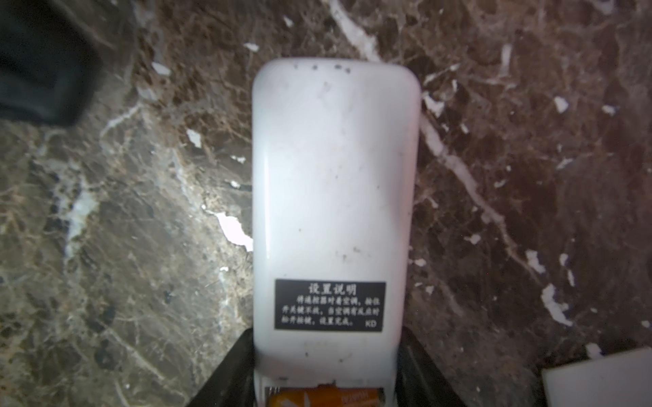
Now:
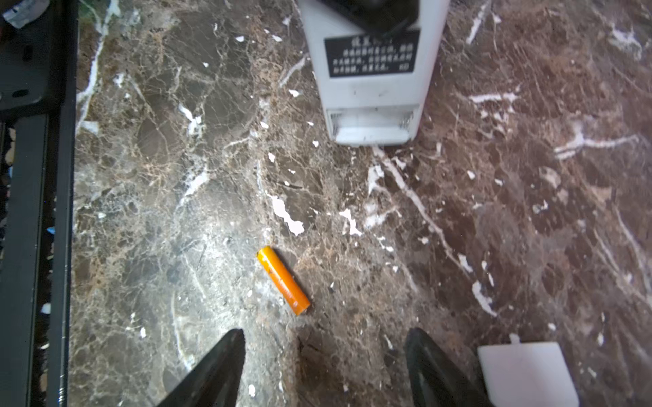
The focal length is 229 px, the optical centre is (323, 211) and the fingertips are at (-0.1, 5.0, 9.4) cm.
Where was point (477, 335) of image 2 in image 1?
[542, 353]
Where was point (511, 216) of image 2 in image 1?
[619, 171]
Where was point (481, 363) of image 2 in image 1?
[545, 388]
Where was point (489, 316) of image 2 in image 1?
[562, 327]
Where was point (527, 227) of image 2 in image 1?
[641, 186]
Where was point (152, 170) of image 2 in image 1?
out of view
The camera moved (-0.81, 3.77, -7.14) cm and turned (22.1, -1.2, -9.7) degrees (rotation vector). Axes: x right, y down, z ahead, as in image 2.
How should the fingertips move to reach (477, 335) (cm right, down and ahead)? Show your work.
Same point in image 1: (542, 353)
Lens distortion: small
Without the rotation = (542, 353) rotated by (-22.1, 1.2, 9.7) degrees = (616, 600)
Disparity in y = 600 − 335 = 265 px
Pixels from centre = 600 − 211 = 389 px
Depth = (focal length × move down − pixels from centre × move ahead) / disparity = (229 × 3.77 − 389 × (-7.14)) / 265 = (863.33 − (-2777.46)) / 265 = 3640.79 / 265 = 13.7 cm
Right of the camera ≈ 9.3 cm
Down from the camera ≈ 7.0 cm
Offset = (right, down, depth) − fingertips = (9.3, 7.0, 13.7) − (-0.1, 5.0, 9.4) = (9.4, 2.0, 4.3) cm
Between the fingers? no
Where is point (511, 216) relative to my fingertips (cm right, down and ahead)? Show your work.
Same point in image 1: (619, 171)
Lens distortion: small
Without the rotation = (619, 171) rotated by (-22.1, 1.2, 9.7) degrees = (643, 316)
Disparity in x = 643 − 511 = 132 px
Pixels from centre = 643 − 323 = 320 px
Depth = (focal length × move right − pixels from centre × move ahead) / disparity = (229 × (-0.81) − 320 × (-7.14)) / 132 = (-185.49 − (-2284.8)) / 132 = 2099.31 / 132 = 15.9 cm
Right of the camera ≈ 13.2 cm
Down from the camera ≈ 0.3 cm
Offset = (right, down, depth) − fingertips = (13.2, 0.3, 15.9) − (-0.1, 5.0, 9.4) = (13.3, -4.7, 6.5) cm
Between the fingers? no
